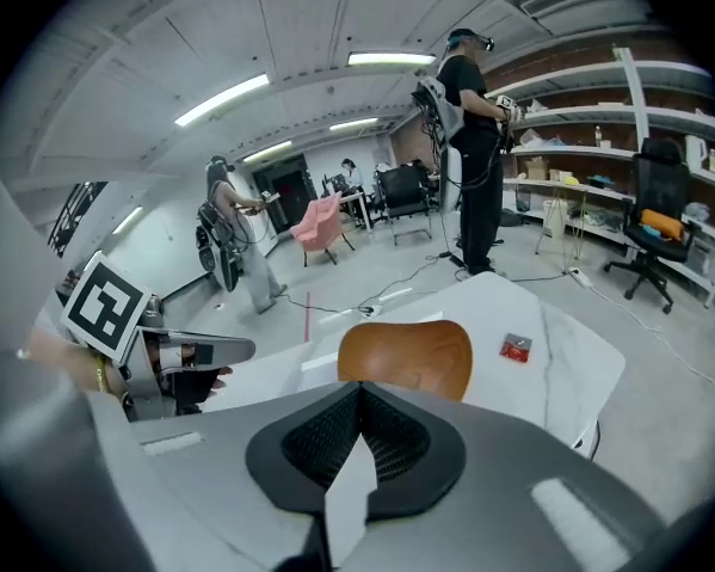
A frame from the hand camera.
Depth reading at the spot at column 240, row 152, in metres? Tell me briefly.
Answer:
About 3.5 meters.
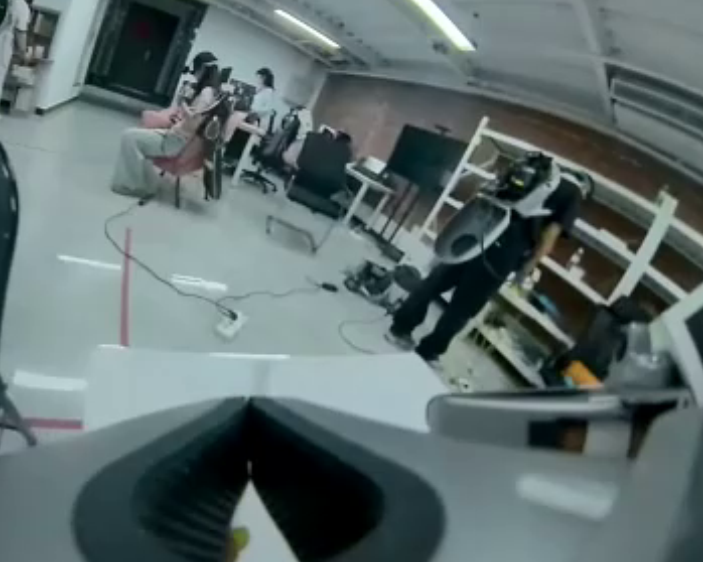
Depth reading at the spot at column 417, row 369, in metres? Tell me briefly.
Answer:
About 1.0 meters.
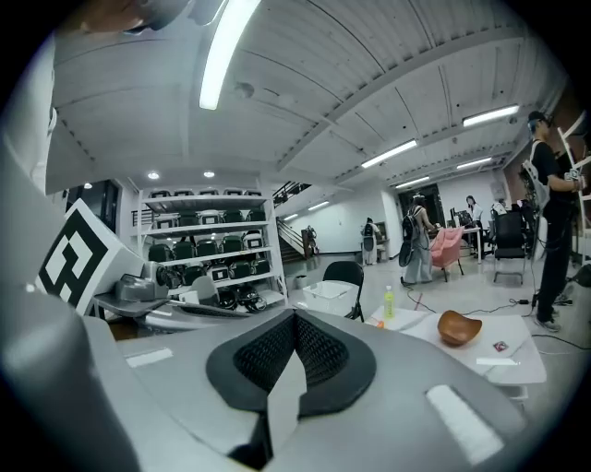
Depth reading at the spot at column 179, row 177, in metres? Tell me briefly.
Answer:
About 2.2 meters.
